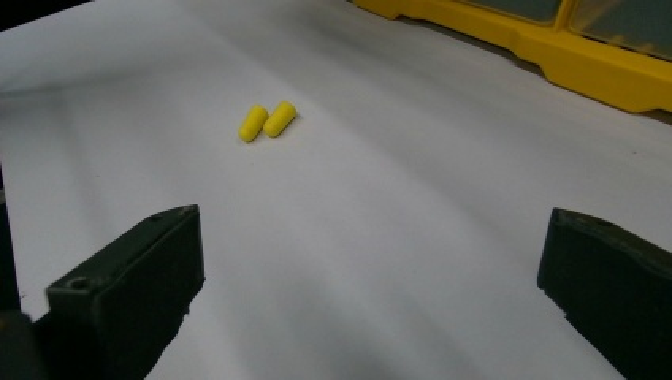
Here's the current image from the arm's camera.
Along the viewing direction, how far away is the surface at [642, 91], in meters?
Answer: Somewhere near 0.177 m.
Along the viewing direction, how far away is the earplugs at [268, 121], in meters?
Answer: Somewhere near 0.218 m.
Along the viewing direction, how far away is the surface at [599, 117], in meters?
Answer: Somewhere near 0.192 m.
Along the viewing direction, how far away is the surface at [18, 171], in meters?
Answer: Somewhere near 0.237 m.
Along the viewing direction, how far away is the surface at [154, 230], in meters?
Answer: Somewhere near 0.075 m.
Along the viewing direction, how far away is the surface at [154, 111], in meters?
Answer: Somewhere near 0.261 m.
